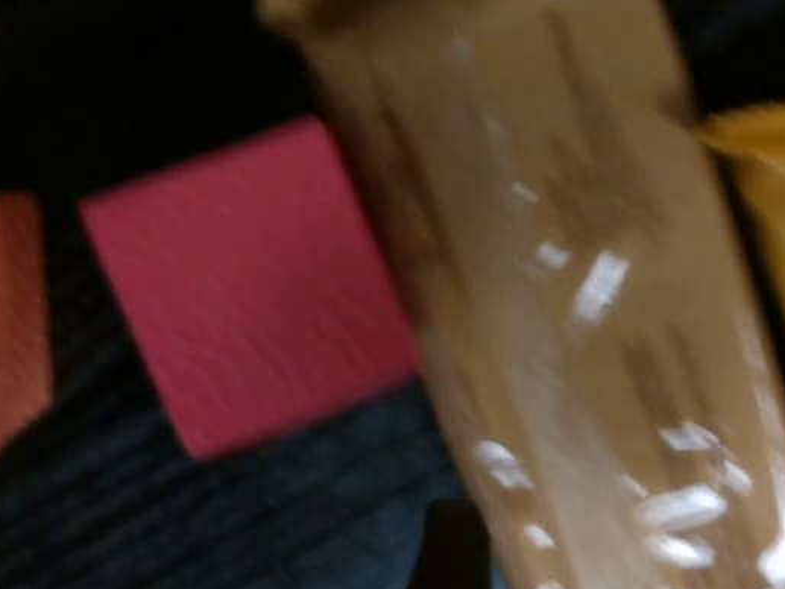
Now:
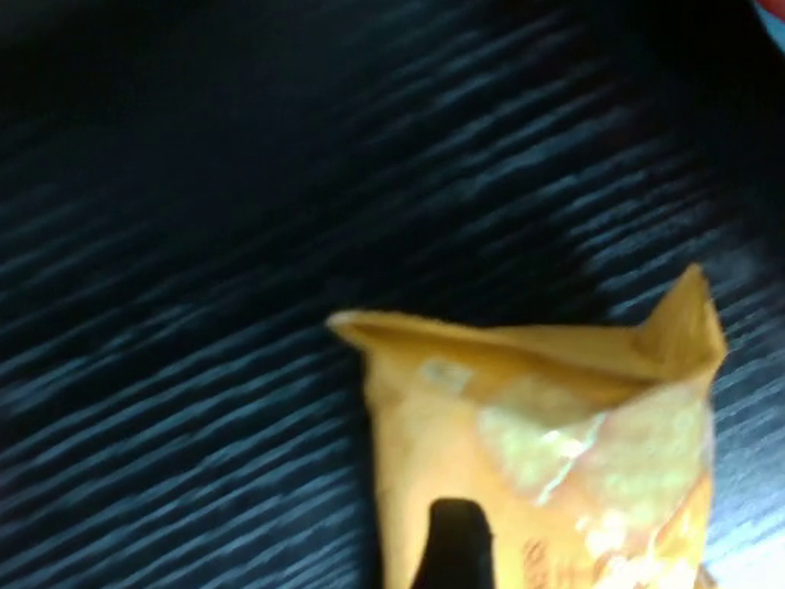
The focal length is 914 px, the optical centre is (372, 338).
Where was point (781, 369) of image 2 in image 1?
out of view
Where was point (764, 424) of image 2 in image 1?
out of view
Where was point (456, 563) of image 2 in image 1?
on the gripper
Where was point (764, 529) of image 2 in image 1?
out of view
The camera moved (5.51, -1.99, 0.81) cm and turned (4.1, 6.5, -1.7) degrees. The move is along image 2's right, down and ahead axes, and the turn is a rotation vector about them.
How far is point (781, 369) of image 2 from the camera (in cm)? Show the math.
In image 1: out of view, so can't triangulate
Depth: about 19.1 cm
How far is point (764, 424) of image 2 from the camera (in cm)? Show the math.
In image 1: out of view, so can't triangulate
Depth: about 19.1 cm
